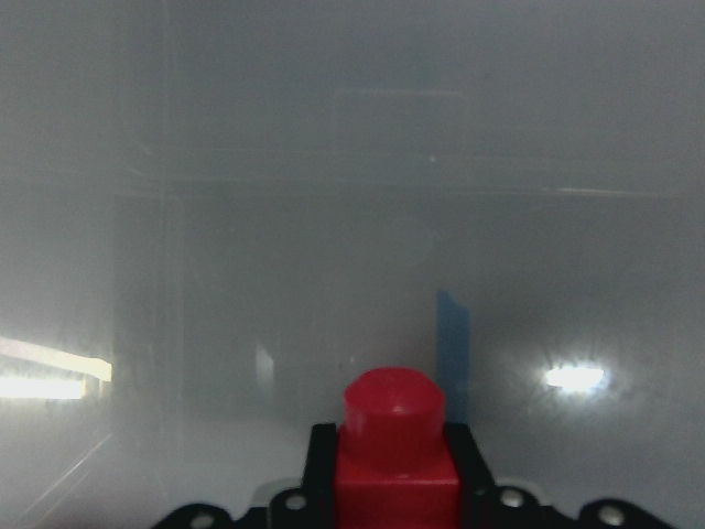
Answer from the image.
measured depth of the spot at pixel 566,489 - 0.158 metres
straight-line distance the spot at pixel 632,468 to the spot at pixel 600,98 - 0.112 metres
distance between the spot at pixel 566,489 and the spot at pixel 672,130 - 0.111 metres
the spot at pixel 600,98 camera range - 0.144 metres
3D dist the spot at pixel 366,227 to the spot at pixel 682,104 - 0.096 metres
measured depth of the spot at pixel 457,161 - 0.147 metres
